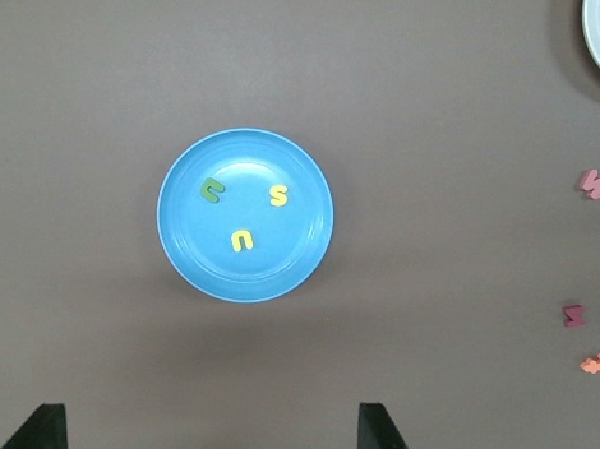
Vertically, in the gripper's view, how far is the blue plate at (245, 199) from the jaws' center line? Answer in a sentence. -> In the gripper frame, the vertical correction needed to align with the blue plate at (245, 199) is 0.059 m up.
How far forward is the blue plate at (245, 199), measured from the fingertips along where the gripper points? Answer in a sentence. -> The axial distance from the jaws to the blue plate at (245, 199) is 0.412 m.
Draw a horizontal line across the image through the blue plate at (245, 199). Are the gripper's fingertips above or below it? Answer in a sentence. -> The gripper's fingertips appear below the blue plate at (245, 199) in the image.
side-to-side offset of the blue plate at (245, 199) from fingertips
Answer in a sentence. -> The left-right offset of the blue plate at (245, 199) with respect to the end effector is 0.010 m right.
